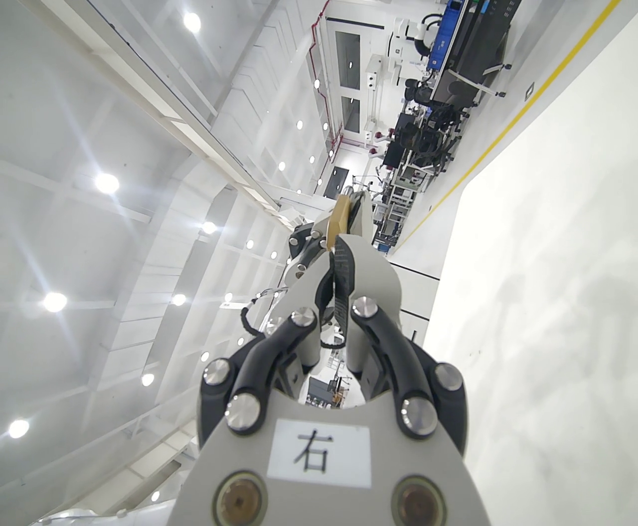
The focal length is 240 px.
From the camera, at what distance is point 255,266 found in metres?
5.89

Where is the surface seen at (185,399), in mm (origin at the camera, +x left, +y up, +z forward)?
(2790, -2958, 4594)

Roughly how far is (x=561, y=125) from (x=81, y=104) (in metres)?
3.73

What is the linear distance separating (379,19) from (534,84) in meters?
3.91

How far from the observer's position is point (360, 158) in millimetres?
6351

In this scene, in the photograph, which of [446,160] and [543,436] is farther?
[446,160]

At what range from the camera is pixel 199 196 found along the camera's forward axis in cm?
377.8

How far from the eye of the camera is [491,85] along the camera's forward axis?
2945 millimetres

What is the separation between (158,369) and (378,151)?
658.8 centimetres

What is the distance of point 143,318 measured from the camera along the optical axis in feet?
11.15

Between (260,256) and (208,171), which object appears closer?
(208,171)

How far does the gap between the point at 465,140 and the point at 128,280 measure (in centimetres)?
521.1

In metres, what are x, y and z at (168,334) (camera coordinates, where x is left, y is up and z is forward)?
(2.695, -1.410, 3.989)

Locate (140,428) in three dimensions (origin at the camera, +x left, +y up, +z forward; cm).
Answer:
(311.0, -296.4, 370.9)

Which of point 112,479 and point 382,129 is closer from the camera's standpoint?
point 112,479

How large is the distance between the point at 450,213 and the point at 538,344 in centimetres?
313.9

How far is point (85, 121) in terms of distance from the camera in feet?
7.56

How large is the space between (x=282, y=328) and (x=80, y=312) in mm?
4081

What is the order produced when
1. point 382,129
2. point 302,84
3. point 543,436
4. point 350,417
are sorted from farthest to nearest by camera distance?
point 382,129 > point 302,84 > point 543,436 > point 350,417

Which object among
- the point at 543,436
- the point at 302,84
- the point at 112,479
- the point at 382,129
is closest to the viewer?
the point at 543,436

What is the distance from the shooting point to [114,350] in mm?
3097

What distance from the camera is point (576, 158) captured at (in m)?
0.23

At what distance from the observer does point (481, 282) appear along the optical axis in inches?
14.17
